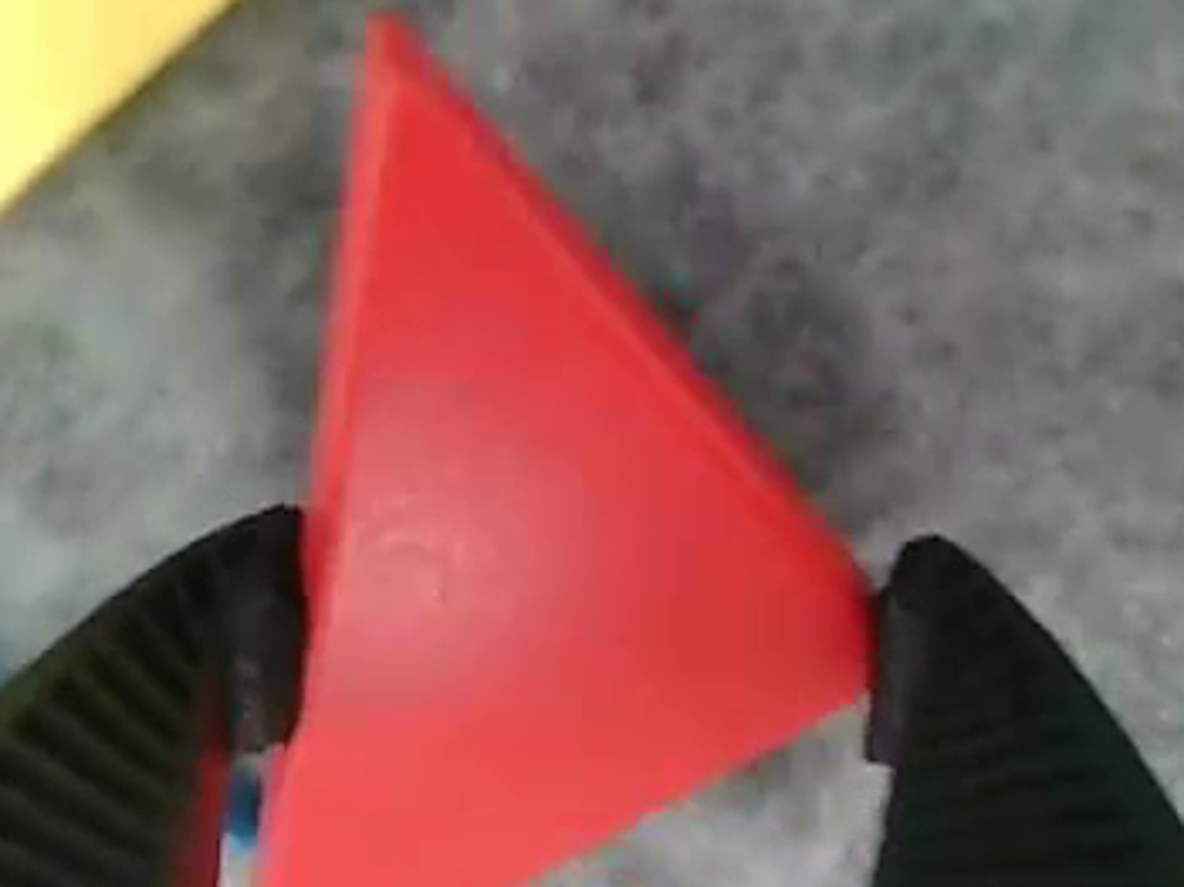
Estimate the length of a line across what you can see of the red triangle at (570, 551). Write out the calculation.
Physical size ≈ 4.4 cm
Endpoints: (309, 517), (859, 590)
Size in the image = sqrt((859 - 309)^2 + (590 - 517)^2) = 555 px
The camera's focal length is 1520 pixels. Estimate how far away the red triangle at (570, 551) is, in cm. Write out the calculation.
Distance = focal length * physical size / size in the image = 1520 * 4.4 / 555 = 12.1 cm
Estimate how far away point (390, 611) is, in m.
0.118
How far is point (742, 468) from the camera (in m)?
0.113
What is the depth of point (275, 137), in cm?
11.8
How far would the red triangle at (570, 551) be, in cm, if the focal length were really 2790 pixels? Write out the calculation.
Distance = focal length * physical size / size in the image = 2790 * 4.4 / 555 = 22.1 cm
